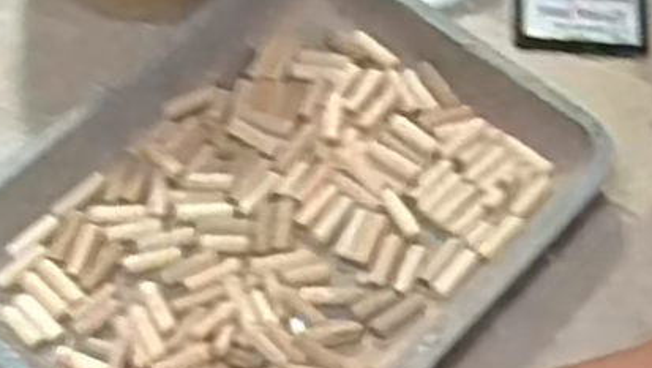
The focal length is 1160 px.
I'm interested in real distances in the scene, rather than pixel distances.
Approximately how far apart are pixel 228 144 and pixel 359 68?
0.371 ft

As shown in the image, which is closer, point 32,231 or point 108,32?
point 32,231

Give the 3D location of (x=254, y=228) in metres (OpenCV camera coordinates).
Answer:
(-0.047, 0.029, 0.773)

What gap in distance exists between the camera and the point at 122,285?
744mm

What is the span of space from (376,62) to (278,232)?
158mm

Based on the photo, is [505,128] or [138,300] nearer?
[138,300]

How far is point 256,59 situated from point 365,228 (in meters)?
0.158

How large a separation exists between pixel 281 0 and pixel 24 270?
273 mm

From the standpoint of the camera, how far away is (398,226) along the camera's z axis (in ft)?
2.549

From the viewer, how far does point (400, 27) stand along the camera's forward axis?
85.1 cm

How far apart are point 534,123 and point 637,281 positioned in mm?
127

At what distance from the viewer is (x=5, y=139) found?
0.812m

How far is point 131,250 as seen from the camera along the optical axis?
0.757 m

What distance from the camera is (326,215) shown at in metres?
0.780

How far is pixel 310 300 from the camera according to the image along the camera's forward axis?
0.745 metres

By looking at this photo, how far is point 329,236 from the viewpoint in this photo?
774mm

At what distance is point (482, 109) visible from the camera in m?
0.826

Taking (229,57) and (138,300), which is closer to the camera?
(138,300)

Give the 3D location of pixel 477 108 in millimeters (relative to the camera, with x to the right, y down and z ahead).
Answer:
(106, -53, 827)

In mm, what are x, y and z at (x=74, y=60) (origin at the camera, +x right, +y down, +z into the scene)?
(-184, -90, 850)

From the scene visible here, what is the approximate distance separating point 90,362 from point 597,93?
40.1cm
